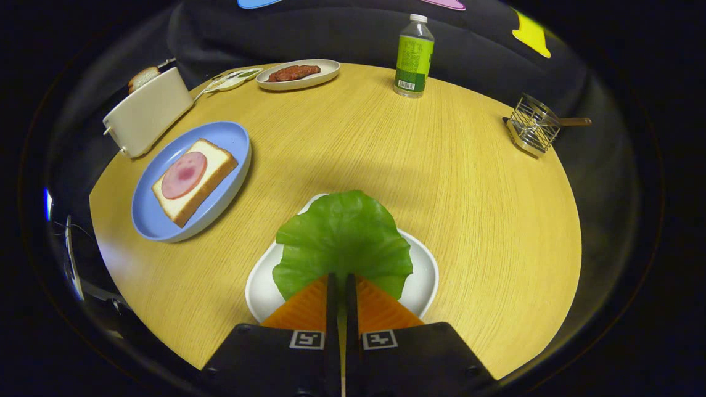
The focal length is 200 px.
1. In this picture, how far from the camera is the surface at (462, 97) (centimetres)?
I'd say 36.6cm.
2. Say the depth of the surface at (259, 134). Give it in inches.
Maybe 11.0in.
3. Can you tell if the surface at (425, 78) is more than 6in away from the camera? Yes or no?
Yes
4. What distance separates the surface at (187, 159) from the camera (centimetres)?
Depth: 19.9cm.
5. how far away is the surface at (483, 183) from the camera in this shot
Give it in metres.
It's roughly 0.227m from the lens.
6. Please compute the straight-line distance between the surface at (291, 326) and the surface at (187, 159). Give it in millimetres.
roughly 262mm
